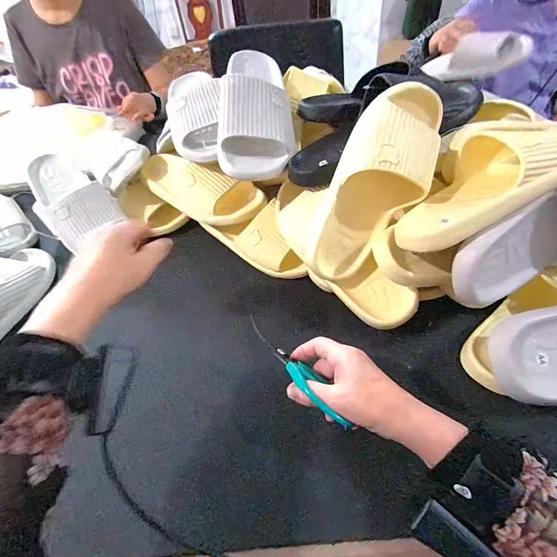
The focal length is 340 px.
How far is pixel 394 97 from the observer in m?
0.378

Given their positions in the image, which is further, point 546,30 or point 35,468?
point 546,30

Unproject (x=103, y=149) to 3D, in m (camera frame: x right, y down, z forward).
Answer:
(-0.328, -0.242, 0.635)

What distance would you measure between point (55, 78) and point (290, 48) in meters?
0.827

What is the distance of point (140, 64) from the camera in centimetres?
112.1

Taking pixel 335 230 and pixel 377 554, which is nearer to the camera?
pixel 377 554

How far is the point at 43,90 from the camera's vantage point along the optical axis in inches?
44.38

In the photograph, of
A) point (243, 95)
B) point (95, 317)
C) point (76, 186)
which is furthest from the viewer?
point (76, 186)

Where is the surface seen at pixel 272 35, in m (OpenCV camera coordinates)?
(-0.023, -0.911, 1.261)

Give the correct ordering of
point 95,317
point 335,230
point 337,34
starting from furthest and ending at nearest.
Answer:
point 337,34, point 335,230, point 95,317

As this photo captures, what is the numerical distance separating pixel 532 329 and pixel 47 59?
1.452 meters

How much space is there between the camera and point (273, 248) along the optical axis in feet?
1.649

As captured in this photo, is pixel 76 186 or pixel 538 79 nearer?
pixel 76 186

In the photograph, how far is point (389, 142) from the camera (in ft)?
1.155

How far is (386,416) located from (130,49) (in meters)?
1.299

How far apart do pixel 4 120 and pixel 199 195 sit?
2.147 feet

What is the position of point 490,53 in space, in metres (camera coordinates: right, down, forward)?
(0.479, -0.509, 0.755)

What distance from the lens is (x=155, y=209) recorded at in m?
0.622

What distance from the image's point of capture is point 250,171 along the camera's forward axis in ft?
1.554

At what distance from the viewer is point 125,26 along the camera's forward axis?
3.425 ft

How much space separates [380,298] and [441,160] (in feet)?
0.642

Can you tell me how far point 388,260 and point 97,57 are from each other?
1213 mm

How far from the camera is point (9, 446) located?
0.212 meters
